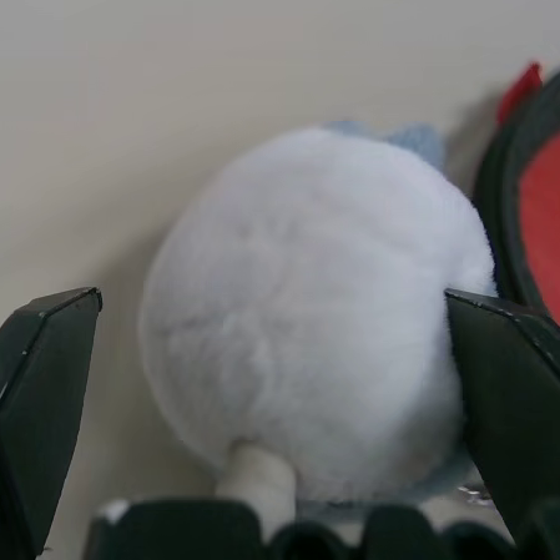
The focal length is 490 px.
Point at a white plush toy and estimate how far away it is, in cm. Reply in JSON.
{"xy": [316, 336], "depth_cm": 7.9}
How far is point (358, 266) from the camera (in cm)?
8.3
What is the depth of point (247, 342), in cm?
8.1
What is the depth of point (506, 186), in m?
0.127
